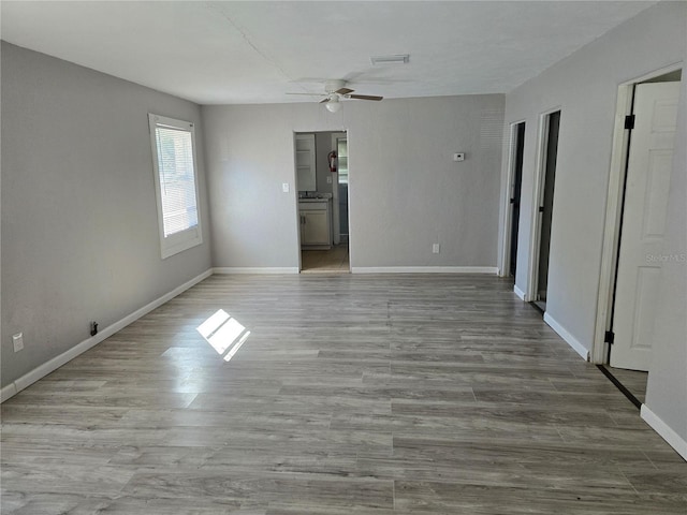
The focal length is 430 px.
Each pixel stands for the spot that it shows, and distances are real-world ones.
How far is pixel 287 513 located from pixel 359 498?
1.11ft

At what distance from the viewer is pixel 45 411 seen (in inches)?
111

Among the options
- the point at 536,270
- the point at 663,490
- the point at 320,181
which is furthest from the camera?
the point at 320,181

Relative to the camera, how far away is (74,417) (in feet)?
9.03

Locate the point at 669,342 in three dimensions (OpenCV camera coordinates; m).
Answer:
(1.76, 0.46, 2.35)

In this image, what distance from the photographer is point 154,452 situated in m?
2.40

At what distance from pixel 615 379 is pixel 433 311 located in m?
1.85

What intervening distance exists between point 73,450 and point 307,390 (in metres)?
1.41

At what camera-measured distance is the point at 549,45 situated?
3416 mm

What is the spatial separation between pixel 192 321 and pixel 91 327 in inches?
37.2

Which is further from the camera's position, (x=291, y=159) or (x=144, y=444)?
(x=291, y=159)

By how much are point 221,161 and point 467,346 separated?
14.4ft

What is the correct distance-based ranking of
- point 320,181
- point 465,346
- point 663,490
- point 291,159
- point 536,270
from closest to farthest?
point 663,490 < point 465,346 < point 536,270 < point 291,159 < point 320,181

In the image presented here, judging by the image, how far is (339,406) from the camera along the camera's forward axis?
284cm

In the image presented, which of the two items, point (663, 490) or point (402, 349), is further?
point (402, 349)

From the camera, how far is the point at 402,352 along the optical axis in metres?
3.64

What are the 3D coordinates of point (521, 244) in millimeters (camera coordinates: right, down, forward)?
(2123, -160, 5191)

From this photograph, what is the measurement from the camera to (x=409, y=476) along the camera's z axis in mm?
2174

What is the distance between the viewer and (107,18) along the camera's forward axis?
103 inches

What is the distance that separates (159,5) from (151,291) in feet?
10.7

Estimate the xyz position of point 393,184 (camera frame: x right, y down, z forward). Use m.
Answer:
(0.71, -1.04, 6.16)

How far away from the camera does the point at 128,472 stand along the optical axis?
2240mm

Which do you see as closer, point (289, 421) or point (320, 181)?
point (289, 421)
